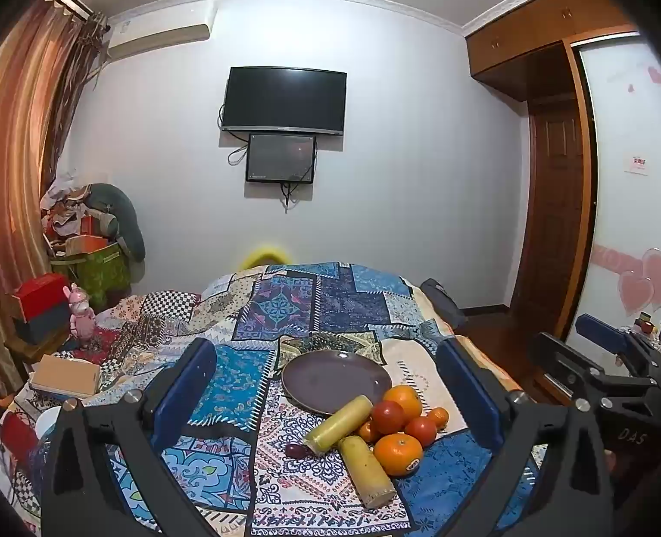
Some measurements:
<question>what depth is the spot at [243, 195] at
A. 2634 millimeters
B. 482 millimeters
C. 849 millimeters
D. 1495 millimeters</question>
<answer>D</answer>
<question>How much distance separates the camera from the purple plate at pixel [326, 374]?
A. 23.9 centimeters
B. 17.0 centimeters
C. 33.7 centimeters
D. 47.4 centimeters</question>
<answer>D</answer>
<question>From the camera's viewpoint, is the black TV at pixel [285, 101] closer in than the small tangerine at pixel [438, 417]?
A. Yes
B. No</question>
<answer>B</answer>
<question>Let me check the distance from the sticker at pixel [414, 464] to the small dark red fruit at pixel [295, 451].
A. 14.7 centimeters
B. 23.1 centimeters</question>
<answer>A</answer>
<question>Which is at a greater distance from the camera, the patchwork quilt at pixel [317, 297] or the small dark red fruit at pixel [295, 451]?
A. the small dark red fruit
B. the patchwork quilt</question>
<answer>B</answer>
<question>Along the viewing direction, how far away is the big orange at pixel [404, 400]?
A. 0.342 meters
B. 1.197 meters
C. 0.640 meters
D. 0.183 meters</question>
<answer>A</answer>
